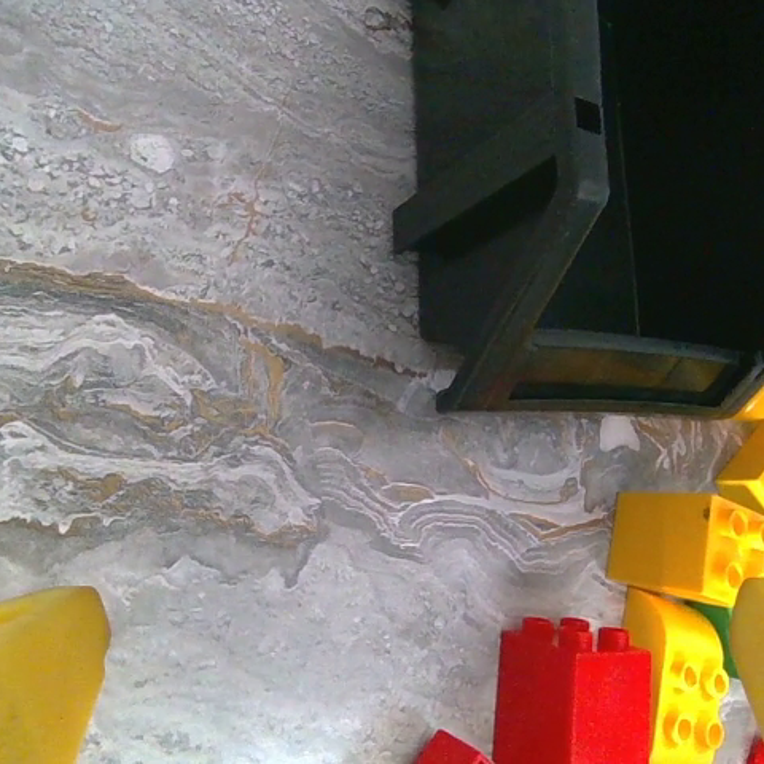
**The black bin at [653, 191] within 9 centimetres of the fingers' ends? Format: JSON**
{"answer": false}

